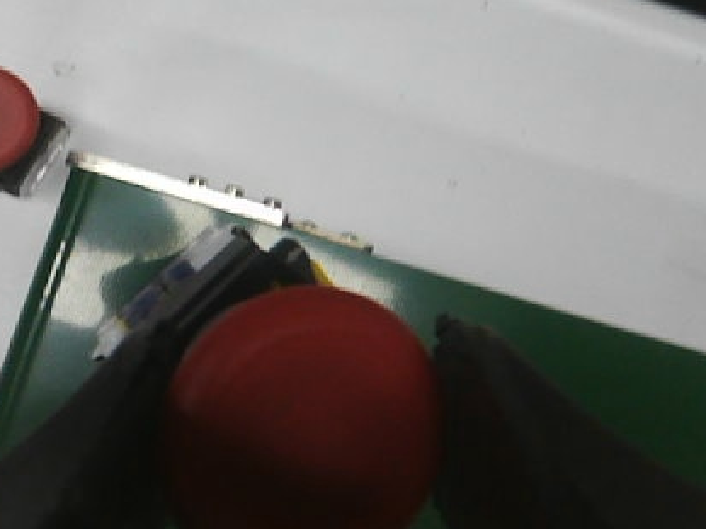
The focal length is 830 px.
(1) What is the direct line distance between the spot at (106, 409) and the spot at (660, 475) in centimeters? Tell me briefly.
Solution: Estimated: 5.8 centimetres.
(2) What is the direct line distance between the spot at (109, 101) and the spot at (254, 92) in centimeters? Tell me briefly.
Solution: Estimated: 6.3 centimetres.
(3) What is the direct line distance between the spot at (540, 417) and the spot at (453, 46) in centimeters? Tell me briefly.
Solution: Estimated: 31.5 centimetres.
